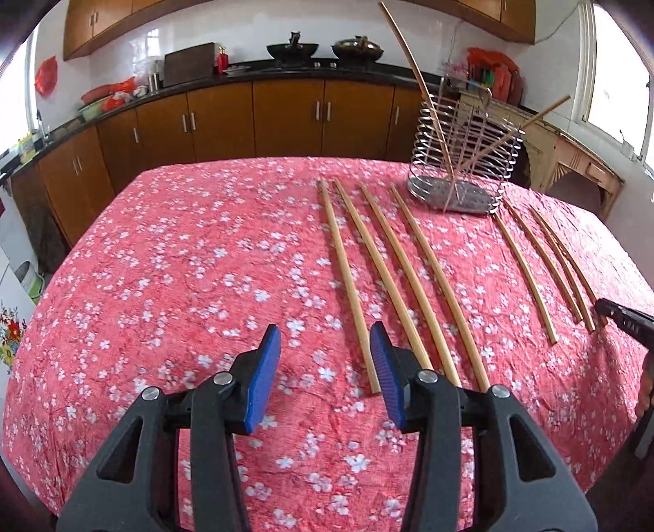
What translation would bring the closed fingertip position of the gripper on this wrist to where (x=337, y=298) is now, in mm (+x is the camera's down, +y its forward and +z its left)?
(-11, 50, -8)

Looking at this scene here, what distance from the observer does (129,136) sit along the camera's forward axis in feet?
3.433

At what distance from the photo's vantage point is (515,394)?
0.122m

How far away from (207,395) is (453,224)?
0.933ft

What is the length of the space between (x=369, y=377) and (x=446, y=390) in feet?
0.249

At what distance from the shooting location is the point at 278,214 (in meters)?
0.253

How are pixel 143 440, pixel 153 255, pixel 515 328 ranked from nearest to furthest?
pixel 143 440 → pixel 515 328 → pixel 153 255

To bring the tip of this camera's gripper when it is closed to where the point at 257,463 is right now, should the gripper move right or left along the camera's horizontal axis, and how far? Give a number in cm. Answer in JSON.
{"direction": "left", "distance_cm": 3.5}

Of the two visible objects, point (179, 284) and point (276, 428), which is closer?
point (276, 428)

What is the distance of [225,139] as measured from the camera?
1203 millimetres

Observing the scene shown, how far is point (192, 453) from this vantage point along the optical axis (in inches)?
1.69

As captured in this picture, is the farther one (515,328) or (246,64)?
(246,64)

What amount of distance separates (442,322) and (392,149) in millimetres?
1399

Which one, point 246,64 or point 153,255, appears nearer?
point 153,255

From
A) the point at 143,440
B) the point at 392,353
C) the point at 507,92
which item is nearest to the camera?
the point at 143,440

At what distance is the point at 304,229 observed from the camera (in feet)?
0.776

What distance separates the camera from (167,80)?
3.873 ft

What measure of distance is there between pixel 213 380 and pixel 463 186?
370mm

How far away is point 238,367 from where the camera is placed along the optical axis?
3.30 inches

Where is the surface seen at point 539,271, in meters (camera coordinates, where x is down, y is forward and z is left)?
(0.006, 0.216, -0.249)

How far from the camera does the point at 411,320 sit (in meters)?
0.169

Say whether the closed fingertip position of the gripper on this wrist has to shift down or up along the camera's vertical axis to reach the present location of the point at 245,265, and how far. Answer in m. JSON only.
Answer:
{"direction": "up", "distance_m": 0.035}

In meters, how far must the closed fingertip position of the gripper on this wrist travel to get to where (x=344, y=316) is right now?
0.041

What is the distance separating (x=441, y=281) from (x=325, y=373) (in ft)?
0.397

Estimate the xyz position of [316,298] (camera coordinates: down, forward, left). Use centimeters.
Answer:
(2.3, 18.1, 0.7)

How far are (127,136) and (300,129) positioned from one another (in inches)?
43.71

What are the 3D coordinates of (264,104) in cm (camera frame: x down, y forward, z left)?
(-83.6, 109.3, 32.0)
